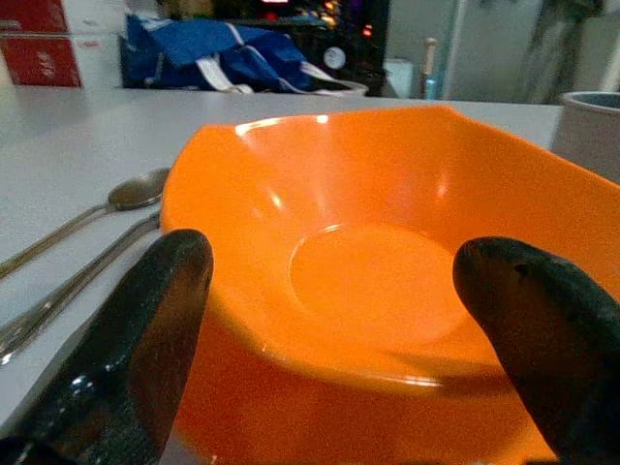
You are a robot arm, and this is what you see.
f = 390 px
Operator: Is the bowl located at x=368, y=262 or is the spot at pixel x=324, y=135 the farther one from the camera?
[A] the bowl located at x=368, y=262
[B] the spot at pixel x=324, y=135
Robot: B
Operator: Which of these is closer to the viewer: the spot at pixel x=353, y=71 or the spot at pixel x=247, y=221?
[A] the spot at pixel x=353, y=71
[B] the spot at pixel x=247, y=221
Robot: B
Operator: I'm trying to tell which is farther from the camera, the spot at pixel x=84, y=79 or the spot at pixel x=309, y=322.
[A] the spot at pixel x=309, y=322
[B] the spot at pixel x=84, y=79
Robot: B
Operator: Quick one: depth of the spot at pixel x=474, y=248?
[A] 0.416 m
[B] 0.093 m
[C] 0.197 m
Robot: B
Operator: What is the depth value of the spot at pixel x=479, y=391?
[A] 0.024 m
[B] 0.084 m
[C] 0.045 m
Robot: B
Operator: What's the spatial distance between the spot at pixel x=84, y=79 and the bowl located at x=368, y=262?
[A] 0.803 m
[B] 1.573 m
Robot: A
